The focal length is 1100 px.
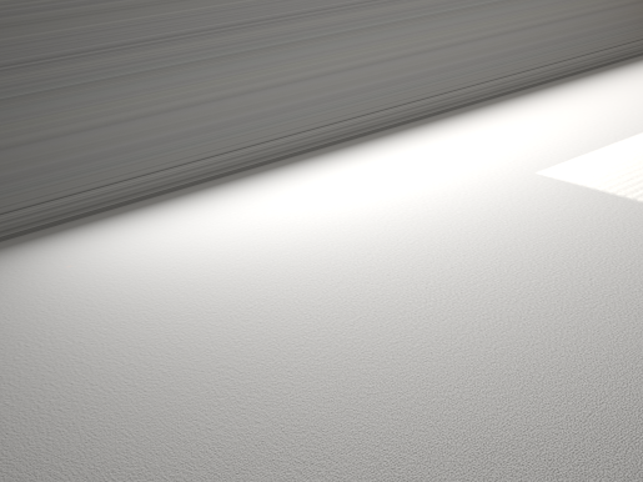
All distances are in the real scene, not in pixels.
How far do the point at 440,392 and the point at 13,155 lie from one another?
2.05 metres

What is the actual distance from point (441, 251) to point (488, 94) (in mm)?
2415

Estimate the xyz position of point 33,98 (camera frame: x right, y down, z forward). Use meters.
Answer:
(-1.00, -0.50, 3.85)

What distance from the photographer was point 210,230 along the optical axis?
376 cm

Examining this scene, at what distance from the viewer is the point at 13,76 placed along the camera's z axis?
3.79 meters

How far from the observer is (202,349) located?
9.06 ft

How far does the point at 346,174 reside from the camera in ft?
14.2

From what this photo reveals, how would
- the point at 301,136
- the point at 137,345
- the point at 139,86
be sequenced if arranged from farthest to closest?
the point at 301,136
the point at 139,86
the point at 137,345

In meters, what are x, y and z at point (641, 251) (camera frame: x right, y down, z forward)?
(0.92, 0.03, 3.16)

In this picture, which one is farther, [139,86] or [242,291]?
[139,86]

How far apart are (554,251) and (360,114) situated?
1898 mm

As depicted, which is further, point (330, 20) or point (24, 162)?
point (330, 20)

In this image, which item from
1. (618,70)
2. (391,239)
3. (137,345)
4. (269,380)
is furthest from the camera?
(618,70)

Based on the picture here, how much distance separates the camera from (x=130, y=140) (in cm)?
415

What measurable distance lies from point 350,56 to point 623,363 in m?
2.69

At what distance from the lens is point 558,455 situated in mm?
2096

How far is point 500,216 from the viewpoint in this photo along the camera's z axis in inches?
142

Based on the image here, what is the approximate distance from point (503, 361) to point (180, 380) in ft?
2.46

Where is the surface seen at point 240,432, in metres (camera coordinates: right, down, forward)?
(-0.17, 0.40, 2.31)

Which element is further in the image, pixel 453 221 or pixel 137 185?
pixel 137 185

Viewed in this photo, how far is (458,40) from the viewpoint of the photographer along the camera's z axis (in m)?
5.33

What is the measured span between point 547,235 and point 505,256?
0.75 feet

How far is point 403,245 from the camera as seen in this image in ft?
11.2
